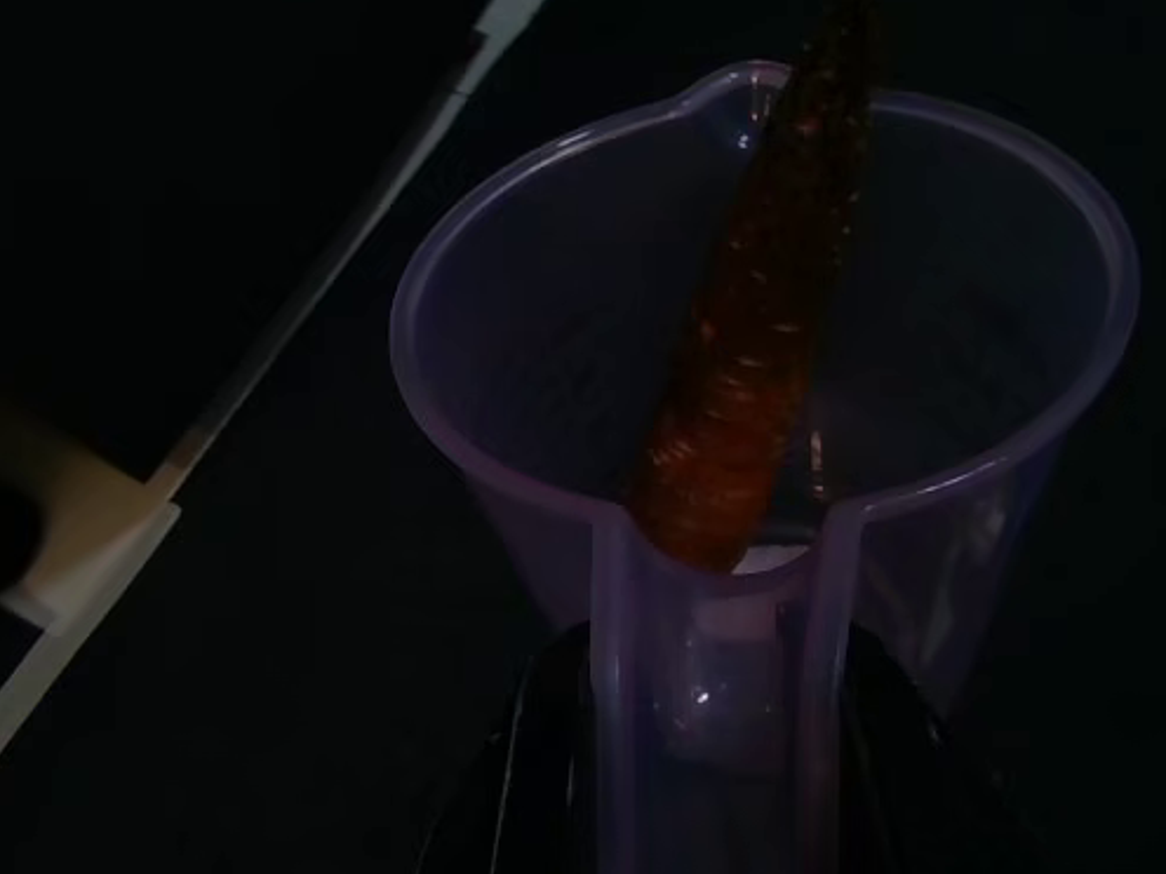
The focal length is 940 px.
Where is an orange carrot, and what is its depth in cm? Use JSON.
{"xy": [758, 304], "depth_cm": 10.7}
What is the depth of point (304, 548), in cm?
66.6
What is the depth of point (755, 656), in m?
0.093
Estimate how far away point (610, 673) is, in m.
0.086
